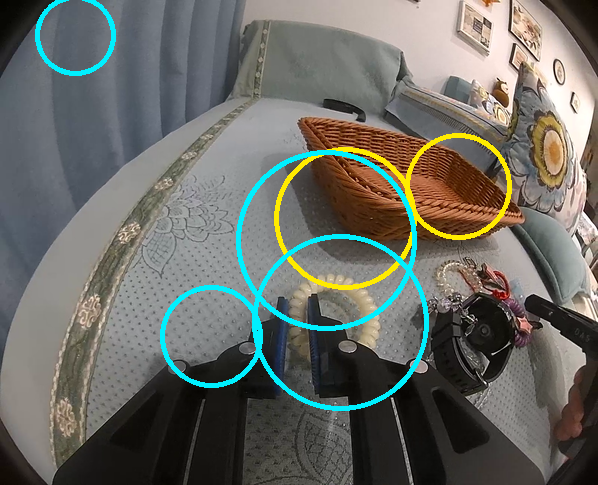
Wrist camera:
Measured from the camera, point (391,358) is 121mm away.
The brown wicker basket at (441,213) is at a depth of 137mm.
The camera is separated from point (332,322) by 93mm.
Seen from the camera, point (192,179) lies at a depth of 239mm.
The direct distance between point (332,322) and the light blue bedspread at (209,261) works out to 103mm.
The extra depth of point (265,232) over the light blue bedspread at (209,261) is 29mm.
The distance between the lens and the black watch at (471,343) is 123mm.
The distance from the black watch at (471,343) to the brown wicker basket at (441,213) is 101mm.
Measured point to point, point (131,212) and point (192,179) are 82mm apart.
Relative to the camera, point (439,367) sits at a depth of 107mm.
